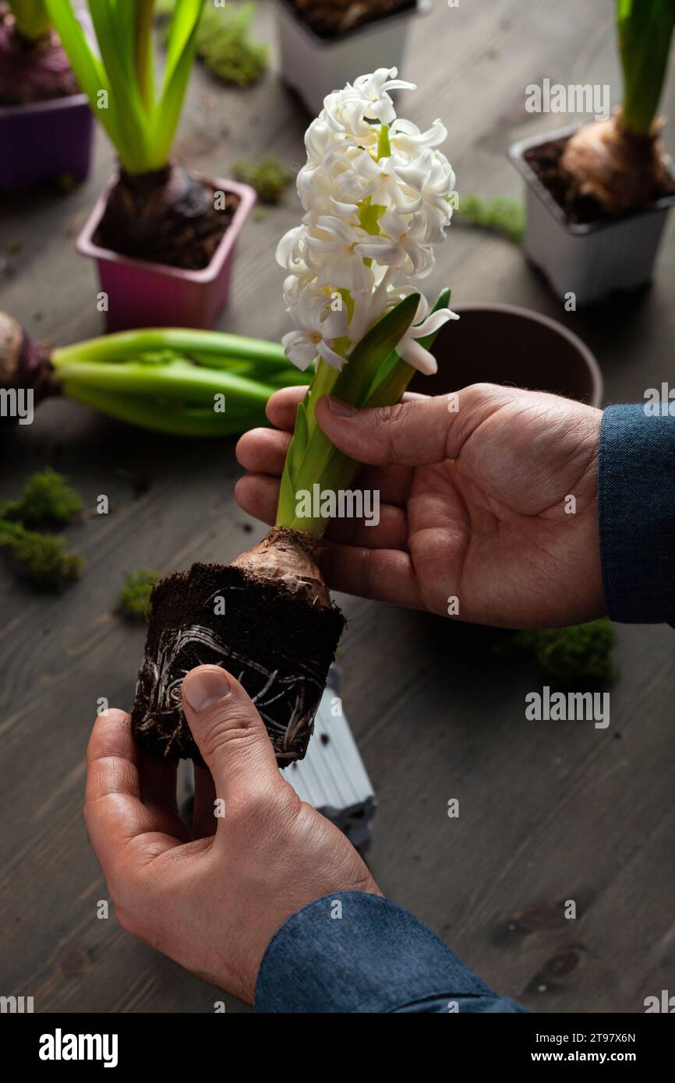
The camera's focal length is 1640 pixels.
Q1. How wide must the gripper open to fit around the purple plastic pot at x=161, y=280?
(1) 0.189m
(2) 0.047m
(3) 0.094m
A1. 3

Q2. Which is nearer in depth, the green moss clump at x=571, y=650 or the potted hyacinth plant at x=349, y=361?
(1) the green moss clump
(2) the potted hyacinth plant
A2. 2

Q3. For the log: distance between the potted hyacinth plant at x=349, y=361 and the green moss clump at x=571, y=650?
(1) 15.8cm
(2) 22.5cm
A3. 2

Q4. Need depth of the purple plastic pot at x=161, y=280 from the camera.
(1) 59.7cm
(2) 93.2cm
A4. 2

